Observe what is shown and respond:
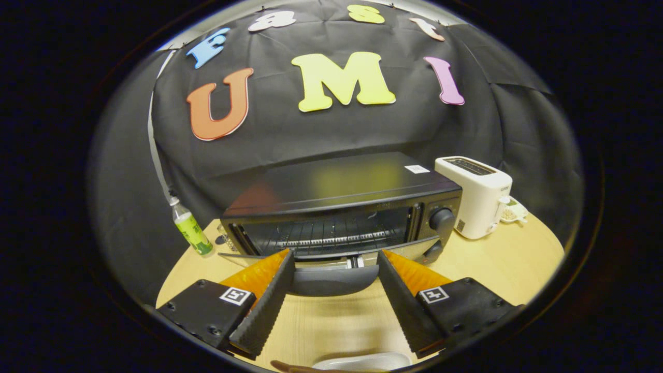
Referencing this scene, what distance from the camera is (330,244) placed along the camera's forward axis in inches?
12.77

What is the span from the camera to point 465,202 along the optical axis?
0.923ft

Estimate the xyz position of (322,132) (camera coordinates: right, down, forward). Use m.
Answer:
(-0.042, -0.226, 0.518)

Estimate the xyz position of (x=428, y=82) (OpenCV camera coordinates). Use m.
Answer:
(0.375, -0.518, 0.461)

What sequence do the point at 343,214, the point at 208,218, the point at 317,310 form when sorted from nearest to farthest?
the point at 343,214
the point at 317,310
the point at 208,218

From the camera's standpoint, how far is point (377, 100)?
49.4 cm

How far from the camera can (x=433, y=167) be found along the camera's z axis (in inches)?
23.18

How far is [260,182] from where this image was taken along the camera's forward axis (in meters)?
0.286

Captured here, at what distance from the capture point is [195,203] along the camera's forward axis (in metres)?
0.533

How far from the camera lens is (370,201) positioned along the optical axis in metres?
0.176

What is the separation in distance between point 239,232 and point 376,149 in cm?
48.9

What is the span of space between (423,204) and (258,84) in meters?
0.652

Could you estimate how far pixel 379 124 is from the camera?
1.699 ft

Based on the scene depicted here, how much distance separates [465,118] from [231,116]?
968 mm

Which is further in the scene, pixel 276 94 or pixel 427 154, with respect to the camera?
pixel 427 154

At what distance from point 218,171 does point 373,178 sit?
55.9cm

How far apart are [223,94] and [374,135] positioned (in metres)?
0.601

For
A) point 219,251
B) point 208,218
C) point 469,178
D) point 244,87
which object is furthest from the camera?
point 208,218

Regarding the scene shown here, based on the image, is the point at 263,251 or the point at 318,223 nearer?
the point at 263,251

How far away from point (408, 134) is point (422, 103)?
0.567ft

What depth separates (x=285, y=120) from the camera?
495 millimetres

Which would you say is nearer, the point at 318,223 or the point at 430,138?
the point at 318,223

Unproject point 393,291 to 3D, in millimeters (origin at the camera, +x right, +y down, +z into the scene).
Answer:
(39, 77, 92)
